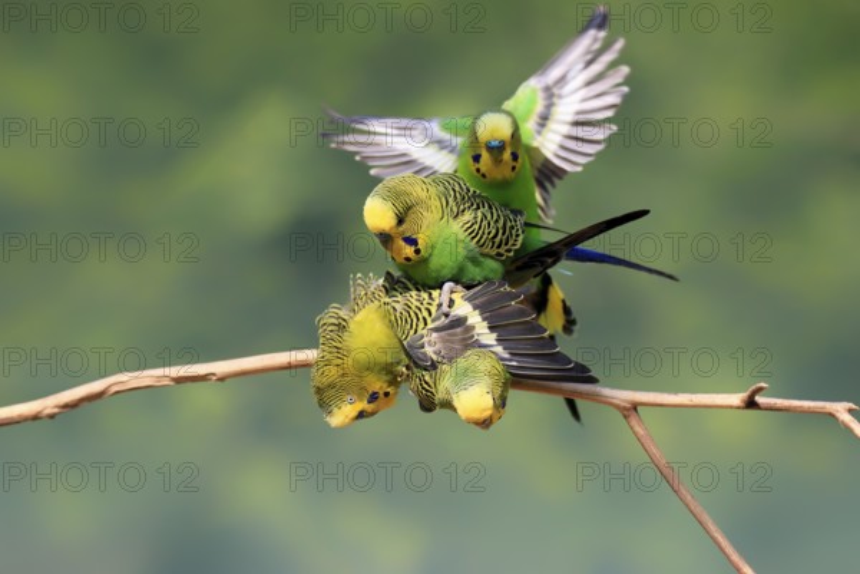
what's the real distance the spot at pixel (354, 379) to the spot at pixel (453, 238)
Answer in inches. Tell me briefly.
I get 3.8in.
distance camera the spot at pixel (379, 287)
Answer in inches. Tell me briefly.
Maybe 35.4in.
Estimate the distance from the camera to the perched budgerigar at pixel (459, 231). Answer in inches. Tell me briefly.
Its depth is about 35.0in.
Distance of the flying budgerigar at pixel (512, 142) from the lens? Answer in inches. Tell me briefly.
Its depth is about 36.3in.
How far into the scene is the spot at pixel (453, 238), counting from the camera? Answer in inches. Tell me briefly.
35.0in from the camera.
